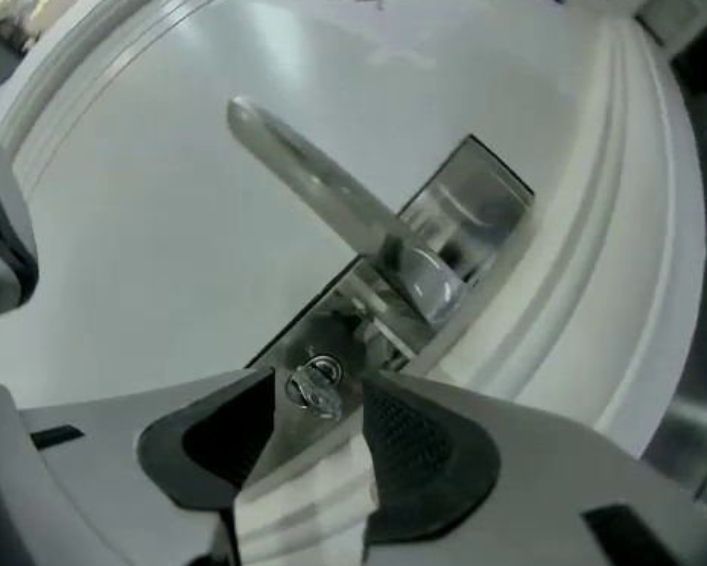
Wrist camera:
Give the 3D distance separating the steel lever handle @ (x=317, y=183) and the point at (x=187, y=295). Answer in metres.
0.130 meters
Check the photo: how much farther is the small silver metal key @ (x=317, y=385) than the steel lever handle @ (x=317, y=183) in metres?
0.054 meters
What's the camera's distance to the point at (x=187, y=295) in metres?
0.140 meters
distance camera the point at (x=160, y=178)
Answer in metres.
0.141 meters
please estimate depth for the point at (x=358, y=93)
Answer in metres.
0.153 meters
